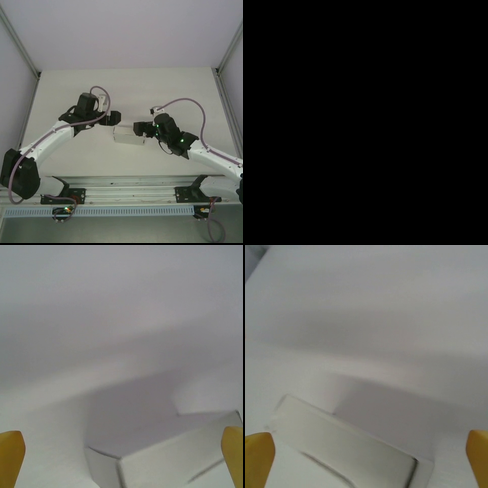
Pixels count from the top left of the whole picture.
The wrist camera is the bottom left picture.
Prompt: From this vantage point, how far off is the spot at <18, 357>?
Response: 0.231 m

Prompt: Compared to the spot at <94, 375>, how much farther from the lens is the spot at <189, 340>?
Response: 0.098 m

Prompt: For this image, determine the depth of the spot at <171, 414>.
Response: 0.306 m

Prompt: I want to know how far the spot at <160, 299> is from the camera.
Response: 0.360 m

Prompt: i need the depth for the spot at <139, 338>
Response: 0.317 m

